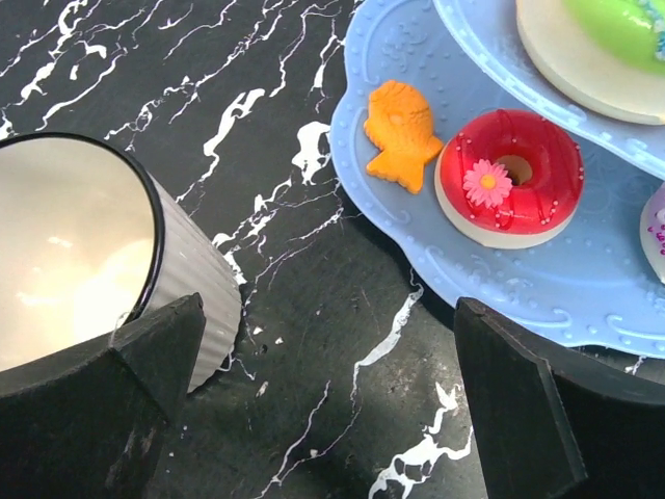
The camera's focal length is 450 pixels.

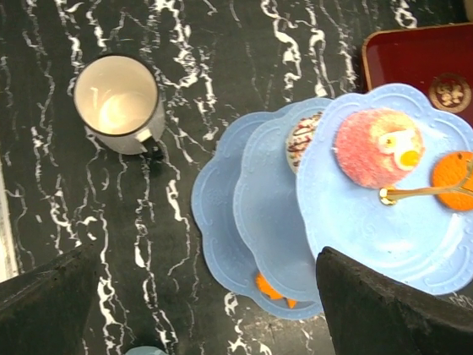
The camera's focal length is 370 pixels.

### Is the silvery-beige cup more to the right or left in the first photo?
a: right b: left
b: left

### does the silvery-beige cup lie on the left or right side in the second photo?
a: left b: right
a: left

